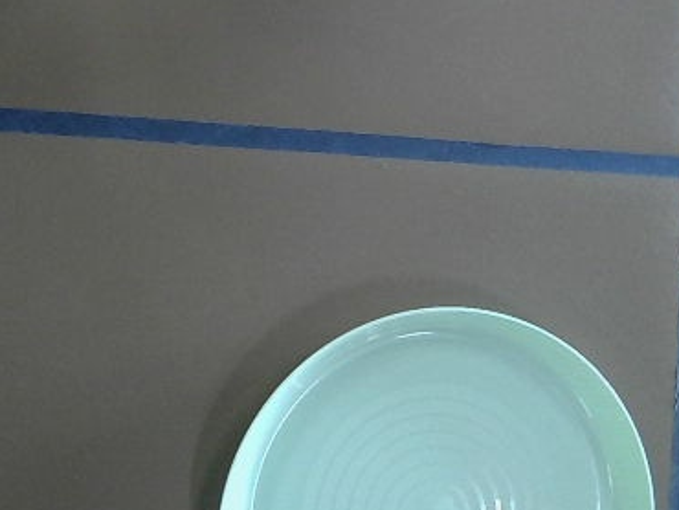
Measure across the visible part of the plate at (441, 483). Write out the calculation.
Physical span ≈ 18.3 cm
Edge pixels: (230, 474), (648, 474)
Span in pixels = 648 - 230 = 418 px
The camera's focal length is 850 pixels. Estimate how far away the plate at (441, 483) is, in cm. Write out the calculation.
Depth = focal length × physical span / span in pixels = 850 × 18.3 / 418 = 37.2 cm
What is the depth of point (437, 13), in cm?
37.5
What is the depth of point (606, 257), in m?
0.388
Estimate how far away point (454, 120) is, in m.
0.376
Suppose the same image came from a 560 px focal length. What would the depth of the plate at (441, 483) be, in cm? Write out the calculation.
Depth = focal length × physical span / span in pixels = 560 × 18.3 / 418 = 24.5 cm
